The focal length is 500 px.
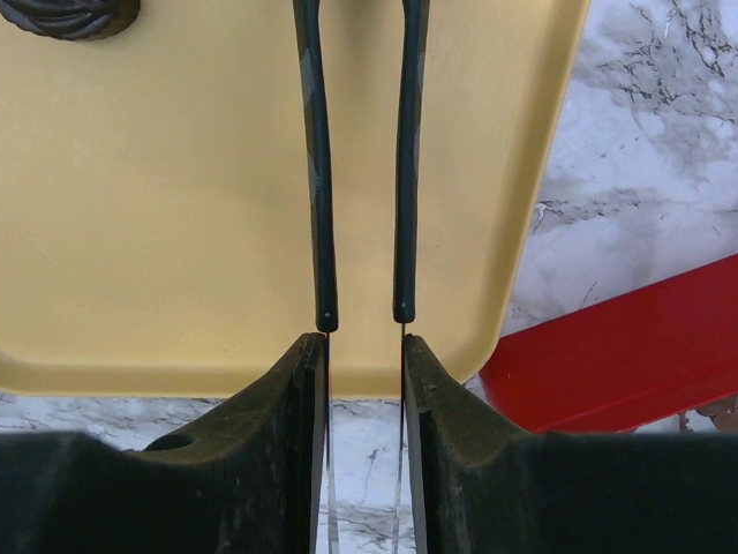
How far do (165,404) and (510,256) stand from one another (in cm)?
16.6

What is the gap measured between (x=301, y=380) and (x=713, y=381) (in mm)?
156

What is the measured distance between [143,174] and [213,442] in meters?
0.133

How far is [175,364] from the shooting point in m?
0.214

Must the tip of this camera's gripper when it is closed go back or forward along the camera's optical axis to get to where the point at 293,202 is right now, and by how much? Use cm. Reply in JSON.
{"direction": "forward", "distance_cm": 3.7}

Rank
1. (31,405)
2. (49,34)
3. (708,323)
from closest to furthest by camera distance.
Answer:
(49,34) < (708,323) < (31,405)

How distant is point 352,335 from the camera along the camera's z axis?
21.7cm

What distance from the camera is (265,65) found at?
0.163 m

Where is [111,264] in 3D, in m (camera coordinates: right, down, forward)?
(-0.097, -0.005, 0.191)

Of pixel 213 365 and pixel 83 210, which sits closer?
pixel 83 210

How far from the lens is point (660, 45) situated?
6.85 inches

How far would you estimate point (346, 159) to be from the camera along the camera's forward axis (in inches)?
7.08

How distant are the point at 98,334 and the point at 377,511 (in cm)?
17.7

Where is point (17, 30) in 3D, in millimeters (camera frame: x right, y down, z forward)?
(-105, -74, 152)

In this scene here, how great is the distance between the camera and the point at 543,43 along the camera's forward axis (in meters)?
0.165

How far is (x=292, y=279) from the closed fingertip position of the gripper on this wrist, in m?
0.063

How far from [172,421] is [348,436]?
8.4 cm

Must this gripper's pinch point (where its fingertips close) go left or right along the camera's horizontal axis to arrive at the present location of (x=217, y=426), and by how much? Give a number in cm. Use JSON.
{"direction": "left", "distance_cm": 2.3}

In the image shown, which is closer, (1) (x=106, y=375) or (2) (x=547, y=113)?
(2) (x=547, y=113)

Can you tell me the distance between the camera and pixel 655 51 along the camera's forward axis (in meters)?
0.175

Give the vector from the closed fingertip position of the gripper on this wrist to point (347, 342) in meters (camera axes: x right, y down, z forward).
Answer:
(-0.008, 0.008, 0.069)

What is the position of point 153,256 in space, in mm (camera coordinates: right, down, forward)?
(-81, -8, 191)

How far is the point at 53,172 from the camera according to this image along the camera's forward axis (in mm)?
172

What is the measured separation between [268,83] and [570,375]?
158 mm

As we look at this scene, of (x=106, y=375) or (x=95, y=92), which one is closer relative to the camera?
(x=95, y=92)

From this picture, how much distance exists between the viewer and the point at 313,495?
0.372 ft

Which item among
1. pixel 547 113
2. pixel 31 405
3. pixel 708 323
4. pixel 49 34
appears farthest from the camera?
pixel 31 405
